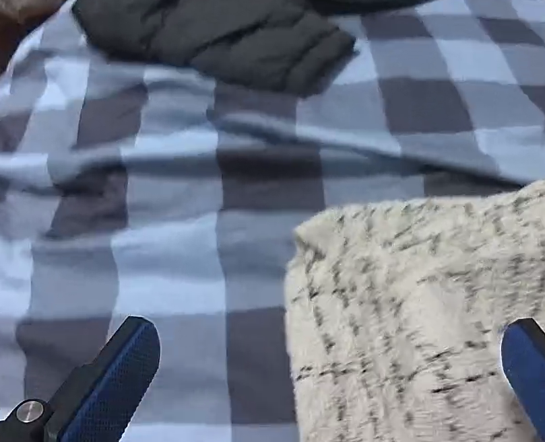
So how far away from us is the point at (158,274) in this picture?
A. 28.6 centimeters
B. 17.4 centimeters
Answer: A
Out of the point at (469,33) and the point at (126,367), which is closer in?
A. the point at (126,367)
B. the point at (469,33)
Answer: A
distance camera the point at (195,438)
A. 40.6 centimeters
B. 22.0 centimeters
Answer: B
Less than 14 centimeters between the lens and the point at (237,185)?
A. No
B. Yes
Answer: A
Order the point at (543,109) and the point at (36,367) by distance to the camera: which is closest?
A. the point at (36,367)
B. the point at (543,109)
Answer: A
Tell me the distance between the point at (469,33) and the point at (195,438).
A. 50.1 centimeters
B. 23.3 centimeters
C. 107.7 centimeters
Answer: A
